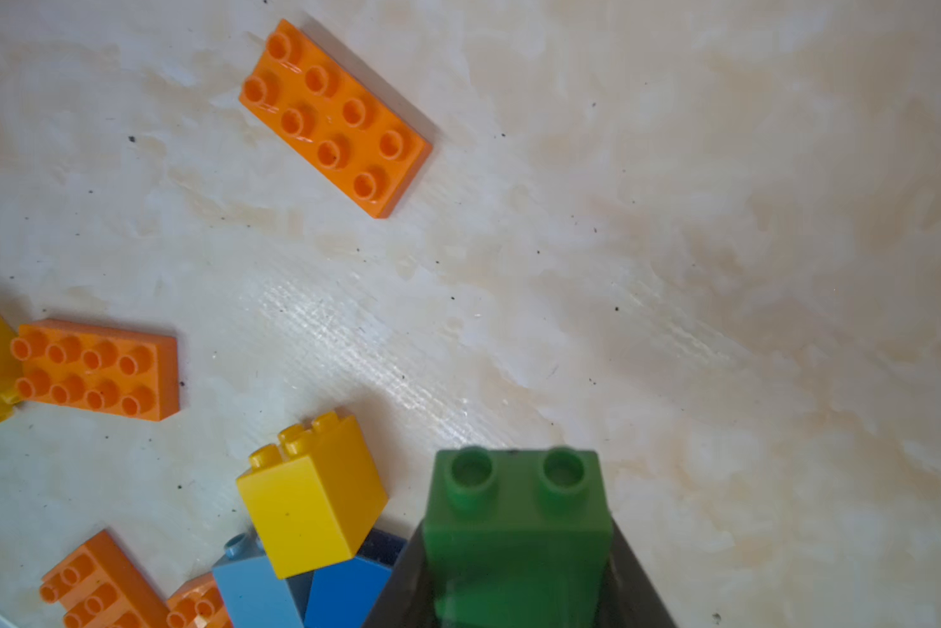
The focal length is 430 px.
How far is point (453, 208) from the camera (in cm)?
16.1
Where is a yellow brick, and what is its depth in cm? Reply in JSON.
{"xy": [310, 488], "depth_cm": 14.9}
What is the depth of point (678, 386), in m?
0.162
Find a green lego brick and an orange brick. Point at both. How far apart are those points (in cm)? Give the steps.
Green lego brick: at (518, 525), depth: about 7.1 cm
Orange brick: at (301, 95), depth: about 15.2 cm
Offset in the image plane: about 12.7 cm
Depth offset = 15.2 - 7.1 = 8.1 cm
Straight-line distance = sqrt(offset in the image plane^2 + depth offset^2) = sqrt(12.7^2 + 8.1^2) = 15.1 cm
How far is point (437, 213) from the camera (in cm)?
16.2
